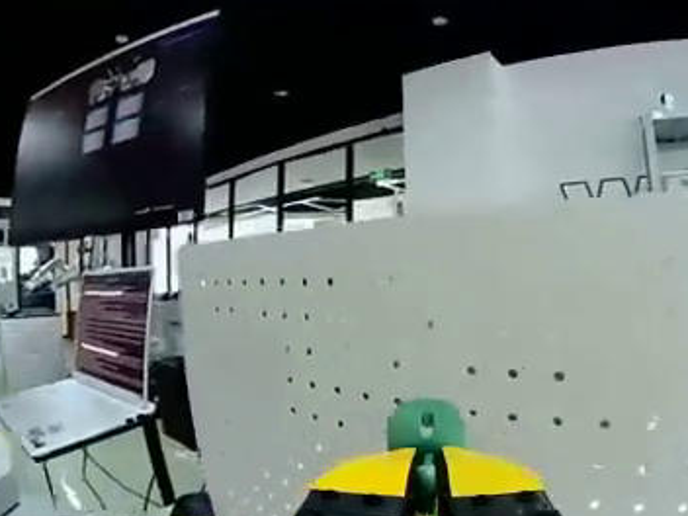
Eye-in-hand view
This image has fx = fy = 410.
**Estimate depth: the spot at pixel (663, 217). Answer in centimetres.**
~15.0 centimetres

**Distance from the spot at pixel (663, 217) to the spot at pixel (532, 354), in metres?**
~0.097 metres

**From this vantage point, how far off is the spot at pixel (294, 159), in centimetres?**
~460.0 centimetres

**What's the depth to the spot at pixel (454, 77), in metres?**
~2.719 metres

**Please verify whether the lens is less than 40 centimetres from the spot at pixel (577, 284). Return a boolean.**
true

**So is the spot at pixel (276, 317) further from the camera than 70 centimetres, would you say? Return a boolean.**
false

